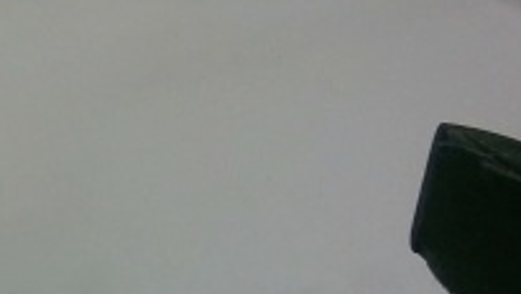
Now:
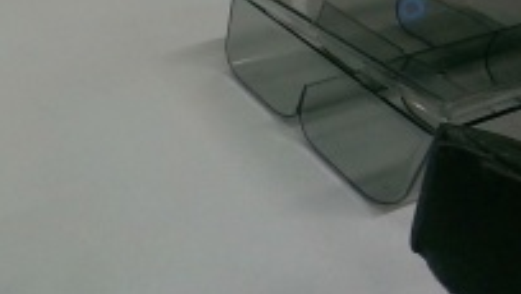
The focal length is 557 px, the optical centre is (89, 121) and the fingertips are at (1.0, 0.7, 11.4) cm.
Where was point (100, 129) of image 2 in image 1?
[121, 142]
